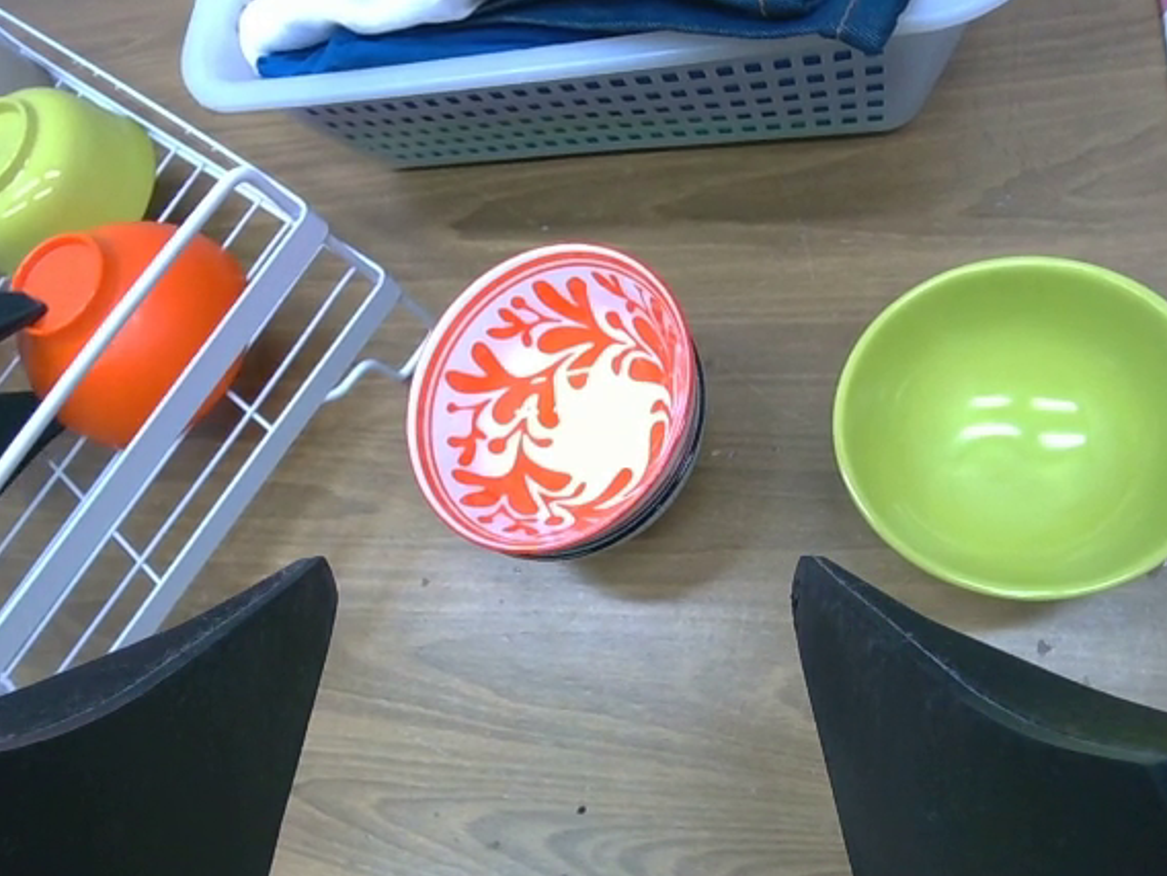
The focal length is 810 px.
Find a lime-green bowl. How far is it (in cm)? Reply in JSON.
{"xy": [1034, 411], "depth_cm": 27.7}
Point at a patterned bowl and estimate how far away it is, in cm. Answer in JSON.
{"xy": [552, 396], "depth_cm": 33.2}
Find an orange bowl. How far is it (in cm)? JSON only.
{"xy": [78, 273], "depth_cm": 33.5}
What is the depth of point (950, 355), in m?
0.282
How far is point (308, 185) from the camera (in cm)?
45.8
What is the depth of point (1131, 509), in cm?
25.1
